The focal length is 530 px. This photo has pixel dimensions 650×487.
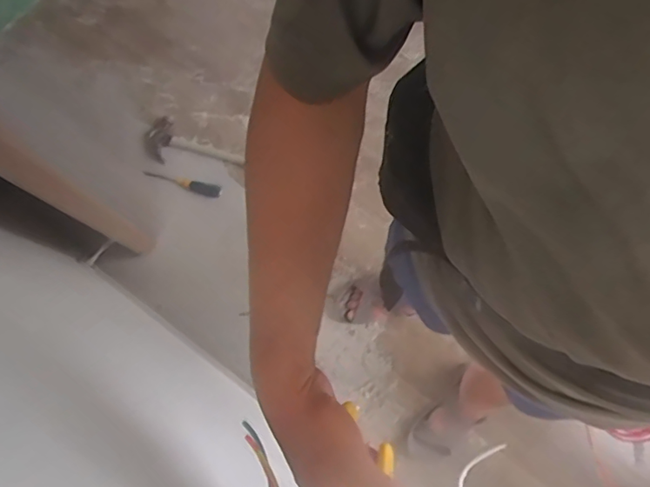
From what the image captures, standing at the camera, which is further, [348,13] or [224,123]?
[224,123]

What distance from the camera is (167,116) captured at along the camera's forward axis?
55.26 inches

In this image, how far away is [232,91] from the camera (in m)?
1.402

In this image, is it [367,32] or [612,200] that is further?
[367,32]

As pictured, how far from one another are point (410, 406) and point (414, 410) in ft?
0.040

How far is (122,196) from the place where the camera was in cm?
146.5

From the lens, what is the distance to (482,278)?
1.175ft

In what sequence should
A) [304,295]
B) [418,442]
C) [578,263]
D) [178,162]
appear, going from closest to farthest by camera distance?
[578,263] < [304,295] < [418,442] < [178,162]

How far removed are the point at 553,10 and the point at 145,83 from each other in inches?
57.62

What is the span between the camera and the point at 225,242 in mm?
1326

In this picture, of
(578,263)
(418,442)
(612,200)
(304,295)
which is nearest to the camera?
(612,200)

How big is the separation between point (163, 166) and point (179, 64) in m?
0.279

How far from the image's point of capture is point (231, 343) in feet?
4.272

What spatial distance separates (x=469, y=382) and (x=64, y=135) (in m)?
1.167

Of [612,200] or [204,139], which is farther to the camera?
[204,139]

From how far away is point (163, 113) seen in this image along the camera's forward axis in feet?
4.642

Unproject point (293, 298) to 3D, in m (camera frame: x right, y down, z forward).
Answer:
(-0.022, 0.039, 0.368)

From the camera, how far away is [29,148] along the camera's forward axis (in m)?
1.233

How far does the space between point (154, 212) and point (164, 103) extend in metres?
0.332

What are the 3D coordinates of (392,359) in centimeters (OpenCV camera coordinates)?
(16.2, 28.0, 127.5)

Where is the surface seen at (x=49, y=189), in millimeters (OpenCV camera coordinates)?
(-669, -132, 1248)

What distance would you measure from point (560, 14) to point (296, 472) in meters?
0.316

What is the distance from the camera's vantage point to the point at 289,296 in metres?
0.367
